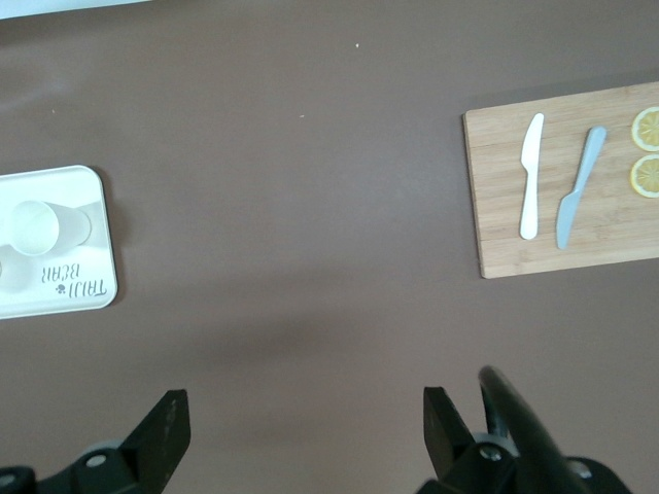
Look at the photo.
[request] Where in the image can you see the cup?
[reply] (31, 227)
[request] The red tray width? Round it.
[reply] I can't find the red tray in this picture.
